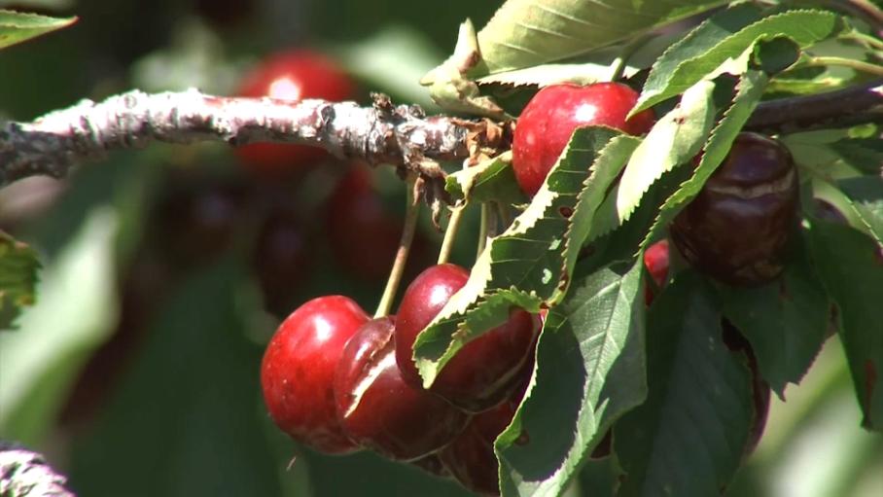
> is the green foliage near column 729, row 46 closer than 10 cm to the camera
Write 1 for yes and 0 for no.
0
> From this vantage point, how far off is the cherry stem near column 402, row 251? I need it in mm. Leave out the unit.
354
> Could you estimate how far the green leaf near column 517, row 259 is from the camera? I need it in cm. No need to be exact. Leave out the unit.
31
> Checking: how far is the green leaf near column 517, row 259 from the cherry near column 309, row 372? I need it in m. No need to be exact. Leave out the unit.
0.05
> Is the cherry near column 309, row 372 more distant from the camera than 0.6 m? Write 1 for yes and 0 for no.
0
